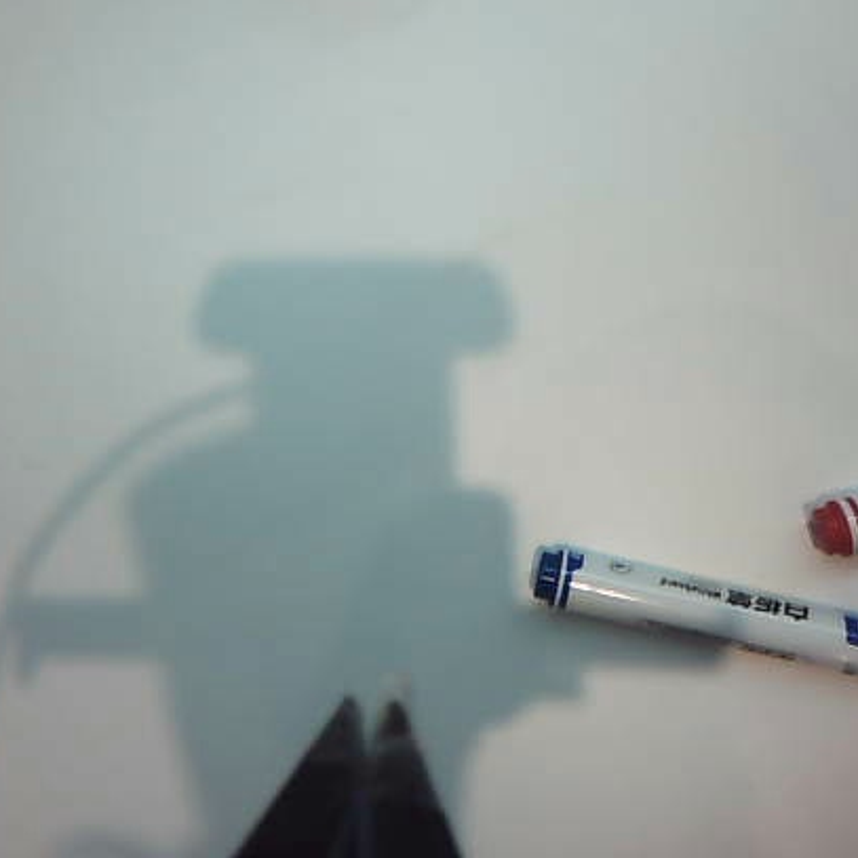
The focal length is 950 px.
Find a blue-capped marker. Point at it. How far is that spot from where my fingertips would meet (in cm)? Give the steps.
Where the fingertips would meet: pixel (369, 738), depth ≈ 9.5 cm
Blue-capped marker: pixel (574, 578), depth ≈ 25.2 cm
Ahead = object depth − fingertip depth = 25.2 − 9.5 = 15.7 cm
Right of the fingertips ≈ 3.9 cm
Down from the fingertips ≈ 2.1 cm
Straight-line distance = √(ahead² + right² + down²) = √(15.7² + 3.9² + 2.1²) = 16.3 cm
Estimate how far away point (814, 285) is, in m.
0.272
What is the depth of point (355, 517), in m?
0.273
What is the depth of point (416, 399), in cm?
27.5
